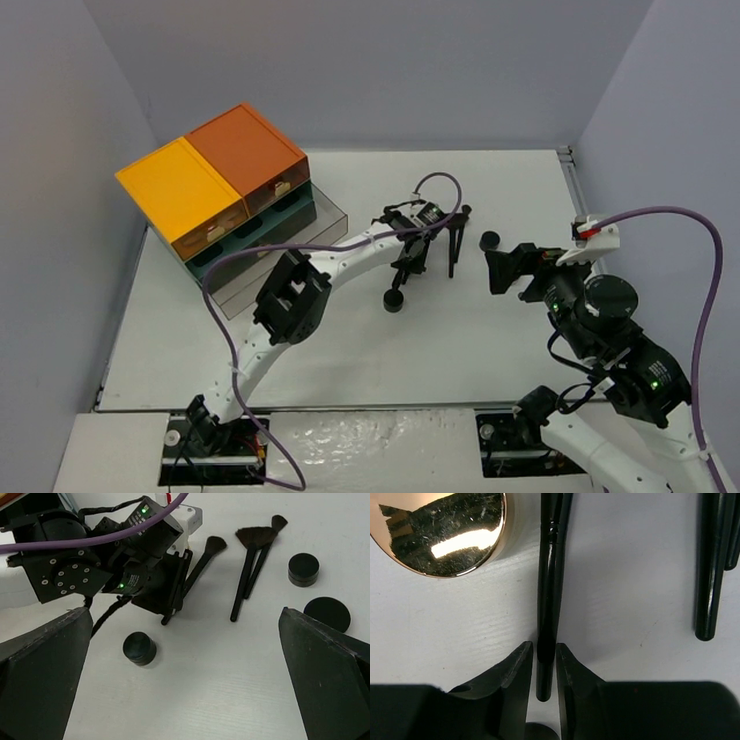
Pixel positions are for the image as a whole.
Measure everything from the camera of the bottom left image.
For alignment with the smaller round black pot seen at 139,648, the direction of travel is left.
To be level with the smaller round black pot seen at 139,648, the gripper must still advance 0.140m.
